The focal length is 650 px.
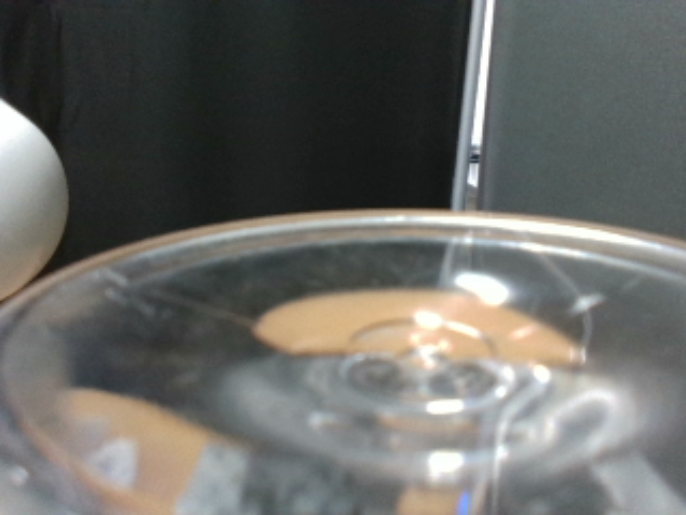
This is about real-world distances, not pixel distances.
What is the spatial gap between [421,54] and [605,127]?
237mm

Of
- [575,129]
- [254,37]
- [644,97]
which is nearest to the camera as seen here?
[644,97]

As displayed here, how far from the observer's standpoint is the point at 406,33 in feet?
2.276

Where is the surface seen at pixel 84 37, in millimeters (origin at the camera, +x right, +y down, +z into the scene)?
(-258, -210, 633)

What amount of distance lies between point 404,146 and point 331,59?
12.4 centimetres

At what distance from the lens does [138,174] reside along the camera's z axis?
68.1 centimetres

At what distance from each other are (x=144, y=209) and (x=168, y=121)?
0.314 feet

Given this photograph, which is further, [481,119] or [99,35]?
[481,119]

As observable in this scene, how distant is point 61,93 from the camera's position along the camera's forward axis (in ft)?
2.109

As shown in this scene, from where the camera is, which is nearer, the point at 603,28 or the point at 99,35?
the point at 603,28

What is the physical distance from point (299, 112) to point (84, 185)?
0.232 m

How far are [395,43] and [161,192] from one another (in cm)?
29.1

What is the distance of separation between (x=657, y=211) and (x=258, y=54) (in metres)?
0.407

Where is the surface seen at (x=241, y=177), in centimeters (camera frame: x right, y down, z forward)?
(-12.1, -8.5, 70.3)

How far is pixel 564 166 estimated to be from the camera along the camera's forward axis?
593 millimetres

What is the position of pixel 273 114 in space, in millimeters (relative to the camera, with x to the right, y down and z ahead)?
(-85, -149, 690)

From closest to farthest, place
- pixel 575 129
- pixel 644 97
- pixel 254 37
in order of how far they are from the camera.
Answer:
1. pixel 644 97
2. pixel 575 129
3. pixel 254 37

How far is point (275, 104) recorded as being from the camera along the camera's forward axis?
2.254 ft

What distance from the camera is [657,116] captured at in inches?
19.24

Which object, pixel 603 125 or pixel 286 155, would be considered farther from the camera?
pixel 286 155

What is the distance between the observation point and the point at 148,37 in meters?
0.644

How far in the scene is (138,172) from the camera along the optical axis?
0.680 m

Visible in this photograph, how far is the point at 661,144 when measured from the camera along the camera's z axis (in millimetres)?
484
